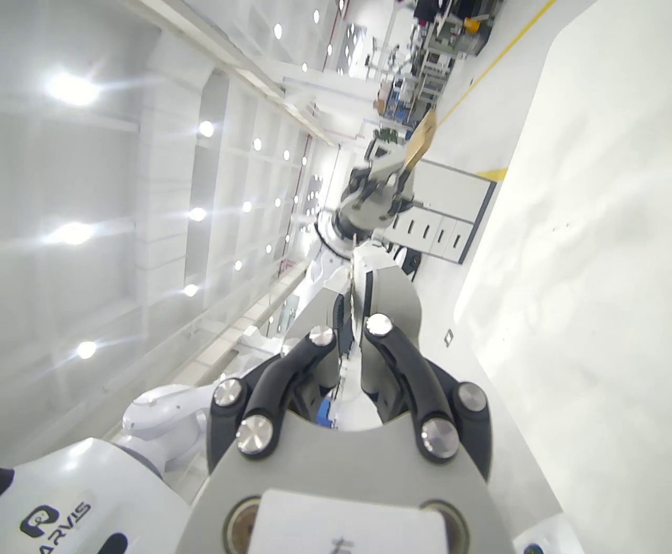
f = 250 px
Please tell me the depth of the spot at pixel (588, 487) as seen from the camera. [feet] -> About 0.6 feet
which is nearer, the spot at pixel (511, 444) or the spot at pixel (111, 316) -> The spot at pixel (511, 444)
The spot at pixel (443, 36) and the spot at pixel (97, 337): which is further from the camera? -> The spot at pixel (443, 36)
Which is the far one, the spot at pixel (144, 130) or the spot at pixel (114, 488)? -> The spot at pixel (144, 130)
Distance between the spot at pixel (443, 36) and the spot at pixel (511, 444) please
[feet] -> About 15.3 feet
